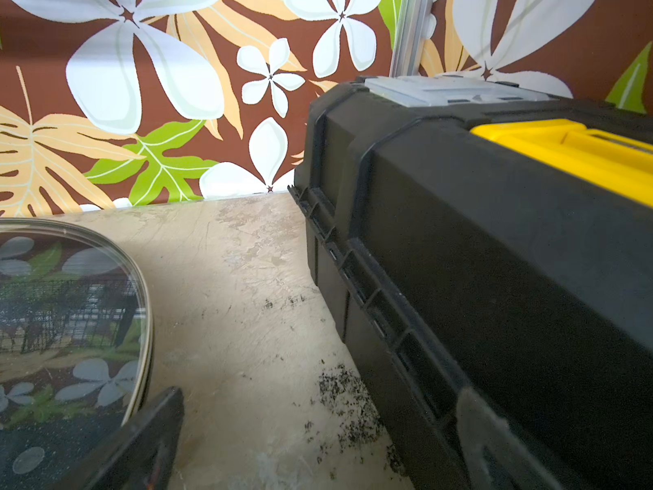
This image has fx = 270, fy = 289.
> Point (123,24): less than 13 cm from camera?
no
